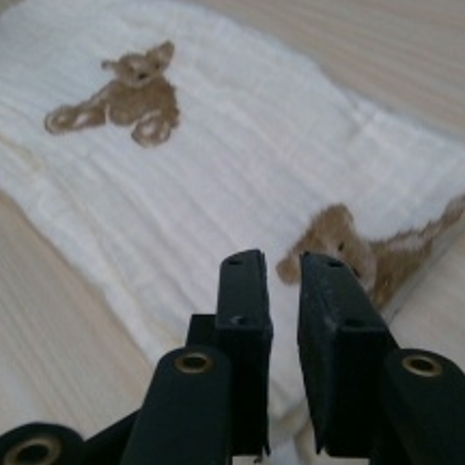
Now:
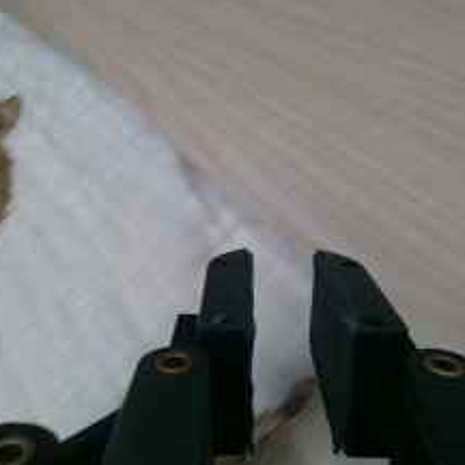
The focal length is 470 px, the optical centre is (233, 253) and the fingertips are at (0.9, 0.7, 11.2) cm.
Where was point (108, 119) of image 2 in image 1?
[253, 45]
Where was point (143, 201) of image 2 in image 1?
[295, 100]
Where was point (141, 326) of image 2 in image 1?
[309, 182]
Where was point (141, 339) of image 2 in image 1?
[311, 191]
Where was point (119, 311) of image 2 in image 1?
[288, 175]
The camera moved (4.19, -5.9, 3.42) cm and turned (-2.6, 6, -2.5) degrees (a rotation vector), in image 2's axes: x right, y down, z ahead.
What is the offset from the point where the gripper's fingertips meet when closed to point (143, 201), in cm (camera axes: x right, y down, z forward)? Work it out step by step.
Same point in image 1: (295, 100)
Lens distortion: small
Without the rotation = (295, 100) rotated by (2.6, -6, 2.5) degrees = (253, 79)
Disparity in y = 79 − 201 = -122 px
Pixels from centre = 79 − 253 = -174 px
Depth = (focal length × move down − pixels from centre × move ahead) ÷ disparity = (470 × (-5.9) − (-174) × 3.42) ÷ (-122) = (-2773 − (-595.08)) ÷ (-122) = -2177.92 ÷ (-122) = 17.9 cm
Right of the camera = (x − centre x) × depth ÷ focal length = (143 − 233) × 17.9 ÷ 470 = -3.4 cm
Down from the camera = (y − centre y) × depth ÷ focal length = (201 − 253) × 17.9 ÷ 470 = -2.0 cm
Offset = (right, down, depth) − fingertips = (-3.4, -2.0, 17.9) − (0.9, 0.7, 11.2) = (-4.3, -2.7, 6.7) cm
Between the fingers? no
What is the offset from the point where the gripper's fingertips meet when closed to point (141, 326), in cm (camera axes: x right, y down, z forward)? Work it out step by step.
Same point in image 1: (309, 182)
Lens distortion: small
Without the rotation = (309, 182) rotated by (2.6, -6, 2.5) degrees = (263, 163)
Disparity in y = 163 − 326 = -163 px
Pixels from centre = 163 − 253 = -90 px
Depth = (focal length × move down − pixels from centre × move ahead) ÷ disparity = (470 × (-5.9) − (-90) × 3.42) ÷ (-163) = (-2773 − (-307.8)) ÷ (-163) = -2465.2 ÷ (-163) = 15.1 cm
Right of the camera = (x − centre x) × depth ÷ focal length = (141 − 233) × 15.1 ÷ 470 = -3.0 cm
Down from the camera = (y − centre y) × depth ÷ focal length = (326 − 253) × 15.1 ÷ 470 = 2.3 cm
Offset = (right, down, depth) − fingertips = (-3.0, 2.3, 15.1) − (0.9, 0.7, 11.2) = (-3.9, 1.6, 3.9) cm
Between the fingers? no
